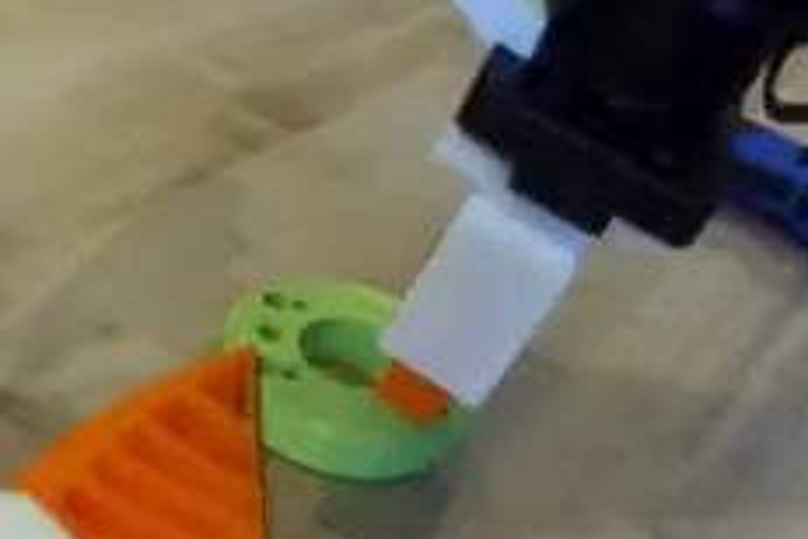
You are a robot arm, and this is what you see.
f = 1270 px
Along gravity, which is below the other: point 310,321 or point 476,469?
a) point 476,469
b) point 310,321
a)
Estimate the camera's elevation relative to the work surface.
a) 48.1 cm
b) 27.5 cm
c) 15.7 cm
b)
